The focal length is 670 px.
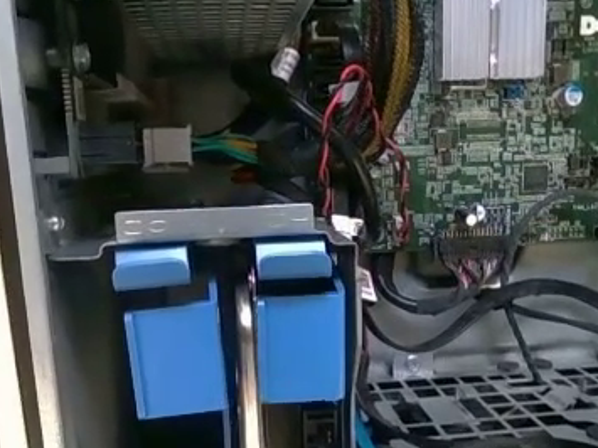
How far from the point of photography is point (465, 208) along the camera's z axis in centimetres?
29.5

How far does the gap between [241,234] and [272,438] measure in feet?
0.174

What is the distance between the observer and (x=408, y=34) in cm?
22.2

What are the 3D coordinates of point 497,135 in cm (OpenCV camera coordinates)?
(8.5, -3.7, 29.4)

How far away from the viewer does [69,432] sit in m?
0.146

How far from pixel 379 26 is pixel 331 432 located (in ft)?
0.425

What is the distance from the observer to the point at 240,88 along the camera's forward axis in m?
0.272

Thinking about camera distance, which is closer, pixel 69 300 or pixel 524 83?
pixel 69 300

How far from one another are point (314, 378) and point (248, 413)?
20mm

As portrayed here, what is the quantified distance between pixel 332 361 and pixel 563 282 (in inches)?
7.47

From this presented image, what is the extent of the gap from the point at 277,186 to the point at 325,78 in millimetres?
66

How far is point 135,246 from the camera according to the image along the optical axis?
5.84 inches

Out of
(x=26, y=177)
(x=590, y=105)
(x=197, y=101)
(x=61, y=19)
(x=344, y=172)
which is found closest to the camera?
(x=26, y=177)

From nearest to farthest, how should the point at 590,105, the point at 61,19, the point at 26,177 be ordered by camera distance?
the point at 26,177 < the point at 61,19 < the point at 590,105

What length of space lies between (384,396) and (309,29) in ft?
0.511

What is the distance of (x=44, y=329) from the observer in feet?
0.447

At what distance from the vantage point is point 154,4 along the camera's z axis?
17.7 centimetres

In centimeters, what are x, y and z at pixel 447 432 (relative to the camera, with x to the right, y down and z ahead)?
(5.7, 7.9, 24.8)

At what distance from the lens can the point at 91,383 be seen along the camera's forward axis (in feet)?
0.554

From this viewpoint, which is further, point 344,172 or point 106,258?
point 344,172

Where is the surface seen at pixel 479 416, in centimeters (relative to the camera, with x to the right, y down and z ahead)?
(7.2, 7.7, 26.0)

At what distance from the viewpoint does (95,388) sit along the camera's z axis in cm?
17.3

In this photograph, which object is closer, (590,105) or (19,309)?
(19,309)
